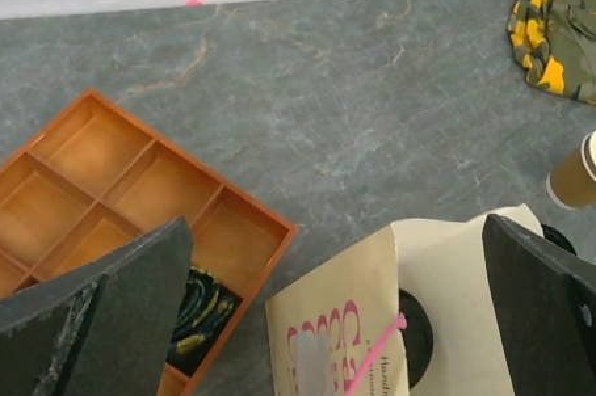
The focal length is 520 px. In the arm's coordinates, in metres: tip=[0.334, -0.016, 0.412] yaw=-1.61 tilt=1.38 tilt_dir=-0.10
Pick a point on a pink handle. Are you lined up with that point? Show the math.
Pink handle: at (399, 324)
Where the gripper would land if it went straight down: (225, 375)
Error right in the picture ≈ 0.071 m
Error up in the picture ≈ 0.001 m
Picture right, in the arm's axes = (cos(yaw), sin(yaw)) = (cos(-1.61), sin(-1.61)) = (-0.039, -0.999)
Picture up, in the arm's axes = (-sin(yaw), cos(yaw)) = (0.999, -0.039)
Move = error right × picture right + error up × picture up = 0.071 × (-0.039, -0.999) + 0.001 × (0.999, -0.039) = (-0.002, -0.071) m
Target = tip + move = (0.334, -0.016) + (-0.002, -0.071) = (0.332, -0.087) m
Length of the move = √((-0.002)² + (-0.071)²) = 0.071 m
Lined up (within 0.02 m)? 0.071 ≥ 0.02, so no
